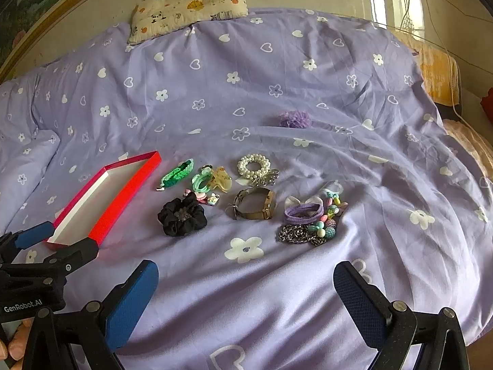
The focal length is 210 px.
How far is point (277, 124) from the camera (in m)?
0.49
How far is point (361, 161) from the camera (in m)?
0.32
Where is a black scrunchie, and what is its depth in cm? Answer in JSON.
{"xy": [181, 217], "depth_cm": 27.7}
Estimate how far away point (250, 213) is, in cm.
26.5
